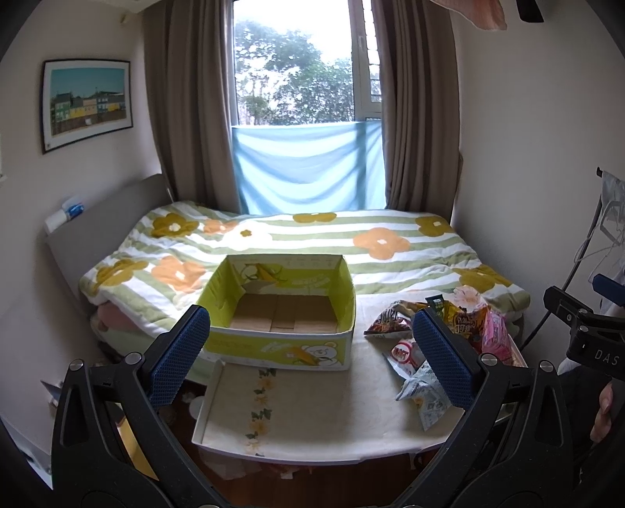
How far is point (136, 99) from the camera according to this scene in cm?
114.0

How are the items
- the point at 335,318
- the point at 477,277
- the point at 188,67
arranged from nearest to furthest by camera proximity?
the point at 335,318
the point at 477,277
the point at 188,67

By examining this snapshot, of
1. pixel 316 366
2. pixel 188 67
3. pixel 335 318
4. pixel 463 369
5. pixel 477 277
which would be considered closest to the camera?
pixel 463 369

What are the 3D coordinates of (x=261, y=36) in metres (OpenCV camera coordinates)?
(-0.364, -1.454, 1.242)

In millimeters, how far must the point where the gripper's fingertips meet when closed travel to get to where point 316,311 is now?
467

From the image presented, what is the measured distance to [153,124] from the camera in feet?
4.21

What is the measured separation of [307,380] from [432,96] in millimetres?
1626

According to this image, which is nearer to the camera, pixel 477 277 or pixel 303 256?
pixel 303 256

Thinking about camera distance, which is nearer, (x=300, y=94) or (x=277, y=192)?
(x=300, y=94)

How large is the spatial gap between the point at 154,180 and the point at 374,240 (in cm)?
152.0

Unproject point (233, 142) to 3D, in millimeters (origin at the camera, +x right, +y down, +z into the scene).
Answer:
(-580, -701, 1600)

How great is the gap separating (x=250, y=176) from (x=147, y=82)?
1.12 m

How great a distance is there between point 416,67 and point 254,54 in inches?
44.05

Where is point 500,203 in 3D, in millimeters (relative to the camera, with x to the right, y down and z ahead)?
(973, -181, 951)

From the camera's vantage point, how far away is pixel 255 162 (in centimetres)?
167.0

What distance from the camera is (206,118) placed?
1.36m

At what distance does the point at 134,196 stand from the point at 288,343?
4.780ft

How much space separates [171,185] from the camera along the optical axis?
1.55 metres

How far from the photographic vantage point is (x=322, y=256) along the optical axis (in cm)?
58.3

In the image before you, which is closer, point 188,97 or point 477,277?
point 477,277

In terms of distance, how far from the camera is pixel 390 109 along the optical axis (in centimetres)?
128.8

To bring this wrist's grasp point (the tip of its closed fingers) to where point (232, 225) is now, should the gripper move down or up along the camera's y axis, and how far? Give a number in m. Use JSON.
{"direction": "up", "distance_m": 0.118}

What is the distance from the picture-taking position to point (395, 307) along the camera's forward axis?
0.48 meters

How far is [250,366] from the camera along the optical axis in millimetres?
437

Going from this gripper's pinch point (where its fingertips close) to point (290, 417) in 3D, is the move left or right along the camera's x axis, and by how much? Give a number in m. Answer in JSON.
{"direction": "left", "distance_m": 0.040}

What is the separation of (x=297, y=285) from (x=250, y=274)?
128 mm

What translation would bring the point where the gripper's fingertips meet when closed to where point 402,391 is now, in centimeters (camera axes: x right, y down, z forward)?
(15.3, 22.4, 19.4)
